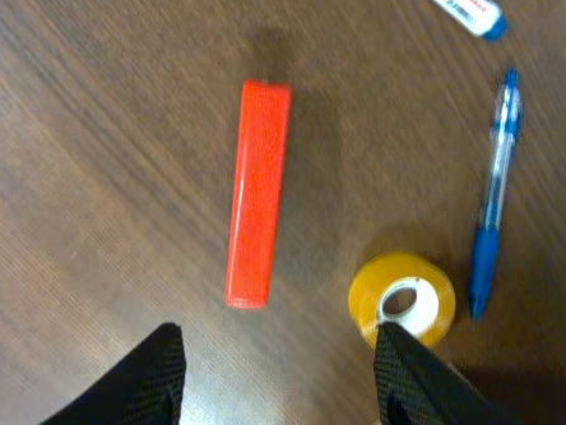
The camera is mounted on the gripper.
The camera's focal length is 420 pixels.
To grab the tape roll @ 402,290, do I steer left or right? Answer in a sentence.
With respect to the fingers, the tape roll @ 402,290 is located on the right.
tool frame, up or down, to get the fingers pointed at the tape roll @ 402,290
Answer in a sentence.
For pointing at the tape roll @ 402,290, the required vertical shift in the gripper frame is down.
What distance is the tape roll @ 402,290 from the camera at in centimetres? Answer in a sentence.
Seen from the camera, the tape roll @ 402,290 lies at a depth of 24.4 cm.
